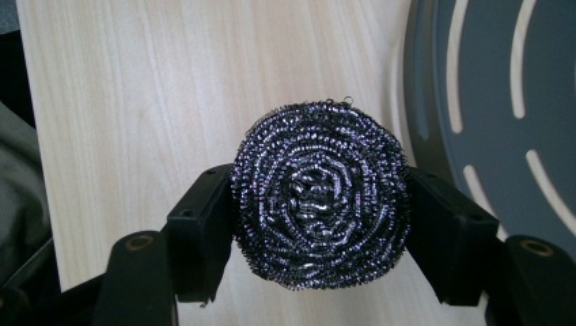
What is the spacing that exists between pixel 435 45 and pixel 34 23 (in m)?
0.26

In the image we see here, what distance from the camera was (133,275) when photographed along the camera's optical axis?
0.182 feet

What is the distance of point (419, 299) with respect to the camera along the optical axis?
0.600 feet

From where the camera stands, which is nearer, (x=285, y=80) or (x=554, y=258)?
(x=554, y=258)

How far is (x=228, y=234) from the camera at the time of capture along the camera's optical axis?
0.288 ft

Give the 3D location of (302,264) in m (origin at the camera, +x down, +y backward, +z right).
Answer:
(0.029, -0.084, 0.004)

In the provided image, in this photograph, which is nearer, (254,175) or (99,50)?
(254,175)

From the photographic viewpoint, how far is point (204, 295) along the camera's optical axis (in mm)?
73

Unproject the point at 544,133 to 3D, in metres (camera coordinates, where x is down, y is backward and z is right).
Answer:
(-0.018, -0.185, 0.162)

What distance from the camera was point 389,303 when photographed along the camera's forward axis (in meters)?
0.18

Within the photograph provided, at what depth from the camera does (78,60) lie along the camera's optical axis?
0.19m

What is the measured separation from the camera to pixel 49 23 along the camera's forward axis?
19.2 cm

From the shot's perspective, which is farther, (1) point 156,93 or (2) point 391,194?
(1) point 156,93

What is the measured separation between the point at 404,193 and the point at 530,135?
0.16 meters

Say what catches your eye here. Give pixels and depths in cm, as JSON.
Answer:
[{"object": "steel-wool scourer", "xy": [321, 196], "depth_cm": 8.2}]

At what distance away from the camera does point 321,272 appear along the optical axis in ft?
0.28

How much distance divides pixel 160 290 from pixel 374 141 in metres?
0.06

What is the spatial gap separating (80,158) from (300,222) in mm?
174
